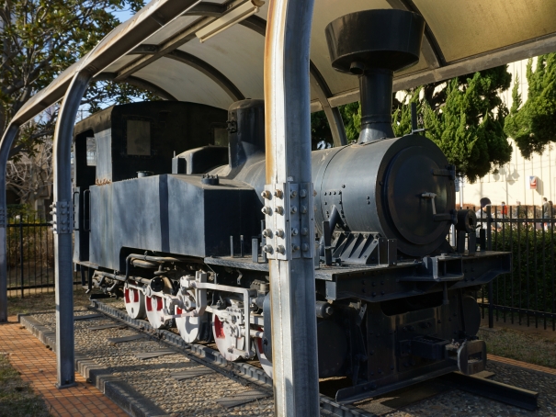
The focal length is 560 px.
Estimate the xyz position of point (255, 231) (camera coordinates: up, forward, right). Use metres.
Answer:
(-0.24, 5.99, -0.25)

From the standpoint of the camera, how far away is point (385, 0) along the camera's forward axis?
6.76 m

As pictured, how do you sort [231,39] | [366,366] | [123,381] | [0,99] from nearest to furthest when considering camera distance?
[366,366]
[123,381]
[231,39]
[0,99]

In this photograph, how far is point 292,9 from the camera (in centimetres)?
284

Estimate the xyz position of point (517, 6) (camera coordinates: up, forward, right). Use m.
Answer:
(2.23, 6.12, 2.65)

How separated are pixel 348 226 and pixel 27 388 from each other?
12.0 ft

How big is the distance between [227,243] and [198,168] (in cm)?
197

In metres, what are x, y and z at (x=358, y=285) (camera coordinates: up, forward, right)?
(-0.59, 4.30, 0.63)

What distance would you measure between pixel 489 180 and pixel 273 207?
98.1 ft

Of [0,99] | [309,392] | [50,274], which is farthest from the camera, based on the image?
[50,274]

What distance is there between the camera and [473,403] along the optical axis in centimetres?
473

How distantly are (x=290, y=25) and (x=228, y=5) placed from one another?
240cm

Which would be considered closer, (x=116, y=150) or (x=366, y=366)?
(x=366, y=366)

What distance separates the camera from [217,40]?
8354 mm

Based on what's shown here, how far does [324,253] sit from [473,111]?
12.1 m

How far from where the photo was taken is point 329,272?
4.12m

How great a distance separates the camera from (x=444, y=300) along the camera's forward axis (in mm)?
4891

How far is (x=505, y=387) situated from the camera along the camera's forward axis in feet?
15.5

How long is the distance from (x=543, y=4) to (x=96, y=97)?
36.5ft

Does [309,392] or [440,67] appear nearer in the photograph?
[309,392]

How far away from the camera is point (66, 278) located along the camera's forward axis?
577cm

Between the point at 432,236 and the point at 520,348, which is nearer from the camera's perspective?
the point at 432,236

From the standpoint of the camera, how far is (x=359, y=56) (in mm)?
5176
